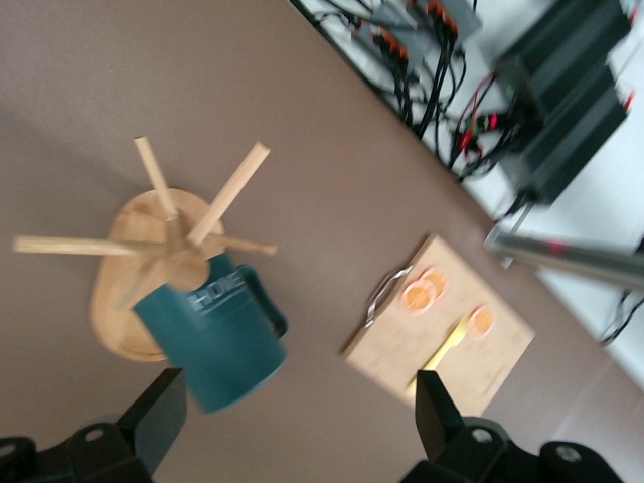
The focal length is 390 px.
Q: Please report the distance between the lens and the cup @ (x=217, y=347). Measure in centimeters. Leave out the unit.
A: 26.8
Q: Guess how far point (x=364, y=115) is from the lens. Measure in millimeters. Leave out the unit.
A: 553
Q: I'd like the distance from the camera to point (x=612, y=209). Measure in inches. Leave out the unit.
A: 32.0
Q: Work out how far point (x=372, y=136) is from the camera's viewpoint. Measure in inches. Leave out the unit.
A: 22.2
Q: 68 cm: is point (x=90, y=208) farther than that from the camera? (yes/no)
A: no
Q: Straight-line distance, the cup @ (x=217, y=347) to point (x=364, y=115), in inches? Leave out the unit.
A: 15.9
